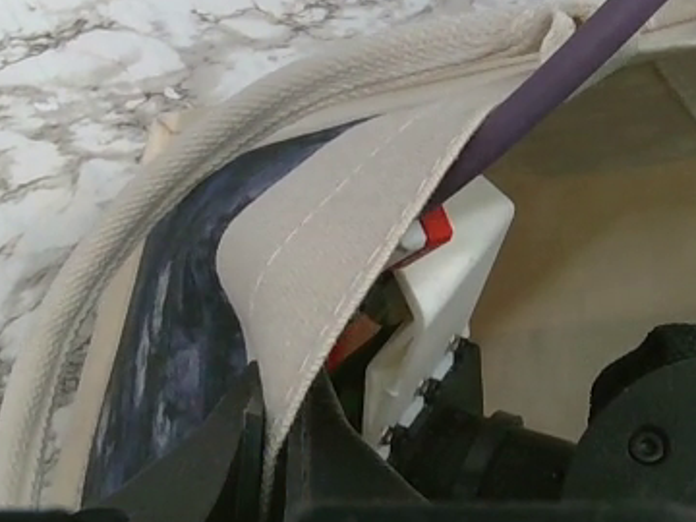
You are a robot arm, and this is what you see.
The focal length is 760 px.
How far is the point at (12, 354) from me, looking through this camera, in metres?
0.421 m

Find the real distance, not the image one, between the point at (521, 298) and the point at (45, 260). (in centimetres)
28.4 cm

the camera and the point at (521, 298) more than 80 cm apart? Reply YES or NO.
NO

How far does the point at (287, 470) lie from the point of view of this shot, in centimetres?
9.0 cm

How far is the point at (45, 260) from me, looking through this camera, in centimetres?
45.3 cm

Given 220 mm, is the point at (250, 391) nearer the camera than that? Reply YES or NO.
YES

